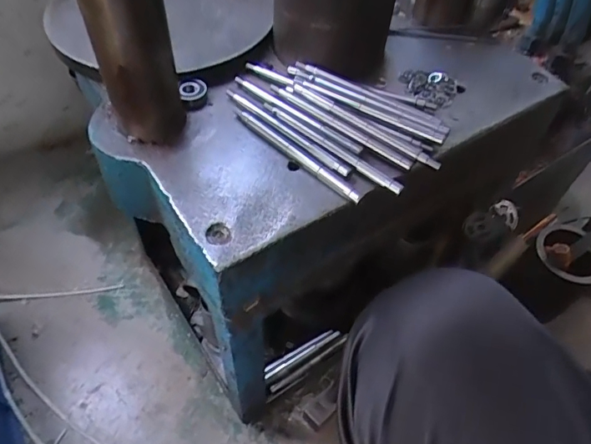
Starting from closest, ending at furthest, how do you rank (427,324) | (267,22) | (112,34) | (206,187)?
(427,324) < (112,34) < (206,187) < (267,22)

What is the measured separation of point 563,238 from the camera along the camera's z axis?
77.7 cm

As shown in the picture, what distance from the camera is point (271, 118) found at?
18.18 inches

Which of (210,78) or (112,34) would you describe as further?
(210,78)

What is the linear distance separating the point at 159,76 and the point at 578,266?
719 mm

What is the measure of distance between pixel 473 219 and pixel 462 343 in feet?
1.305

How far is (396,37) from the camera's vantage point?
571mm

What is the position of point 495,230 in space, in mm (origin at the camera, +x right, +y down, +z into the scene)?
(295, 13, 687)

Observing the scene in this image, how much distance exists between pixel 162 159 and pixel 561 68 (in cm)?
59.6

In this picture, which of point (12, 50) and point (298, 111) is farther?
point (12, 50)

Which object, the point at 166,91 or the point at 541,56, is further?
the point at 541,56

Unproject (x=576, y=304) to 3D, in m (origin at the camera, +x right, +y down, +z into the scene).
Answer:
(0.504, 0.147, 0.835)

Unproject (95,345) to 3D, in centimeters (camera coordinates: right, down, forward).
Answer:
(-33.2, 20.6, 77.3)

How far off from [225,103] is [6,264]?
65.4 centimetres

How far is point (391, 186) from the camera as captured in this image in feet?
1.347

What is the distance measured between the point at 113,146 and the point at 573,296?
2.624 ft

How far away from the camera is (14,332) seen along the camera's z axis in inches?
30.62

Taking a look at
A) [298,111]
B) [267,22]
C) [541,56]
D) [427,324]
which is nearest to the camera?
[427,324]

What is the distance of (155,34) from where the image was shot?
1.276 ft

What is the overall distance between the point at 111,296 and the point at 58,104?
1.350ft

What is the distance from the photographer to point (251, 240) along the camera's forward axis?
1.250ft

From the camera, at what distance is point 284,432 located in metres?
0.706

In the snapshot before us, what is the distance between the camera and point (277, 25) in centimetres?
52.2
